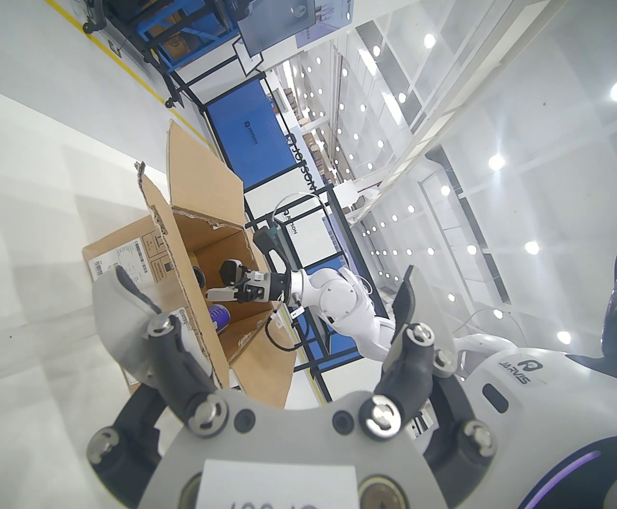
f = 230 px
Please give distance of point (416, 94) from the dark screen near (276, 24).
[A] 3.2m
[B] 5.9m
A
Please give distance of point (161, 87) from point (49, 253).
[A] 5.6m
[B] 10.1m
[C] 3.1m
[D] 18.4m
C
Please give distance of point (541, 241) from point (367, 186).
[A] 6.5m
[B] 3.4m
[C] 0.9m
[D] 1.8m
B
